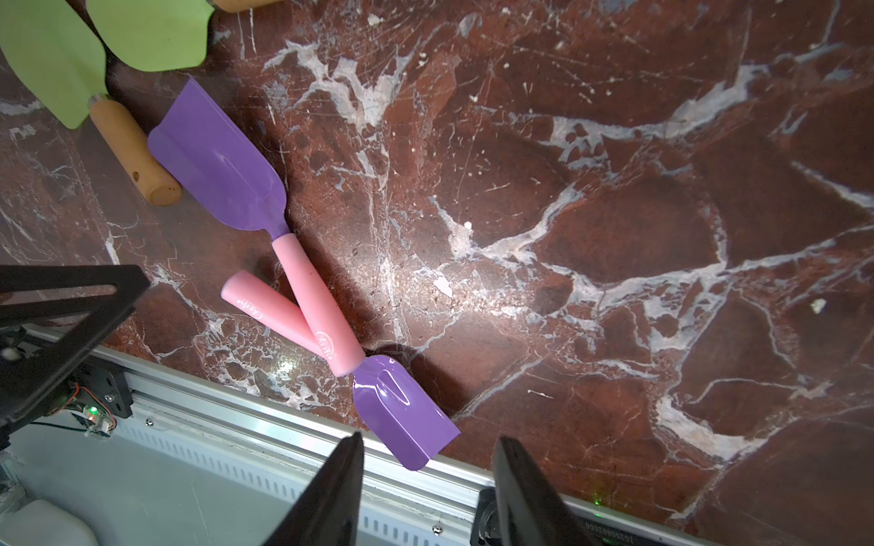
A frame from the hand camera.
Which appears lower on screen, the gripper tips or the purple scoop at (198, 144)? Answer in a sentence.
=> The gripper tips are lower in the camera image.
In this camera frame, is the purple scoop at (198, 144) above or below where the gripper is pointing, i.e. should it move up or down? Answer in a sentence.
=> The gripper, to aim squarely at the purple scoop at (198, 144), must move in the image up.
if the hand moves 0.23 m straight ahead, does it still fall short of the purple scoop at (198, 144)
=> no
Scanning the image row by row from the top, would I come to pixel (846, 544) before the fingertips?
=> No.
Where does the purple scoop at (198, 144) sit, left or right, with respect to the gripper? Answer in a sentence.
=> To bring the tool in line with the purple scoop at (198, 144), nudge it left.
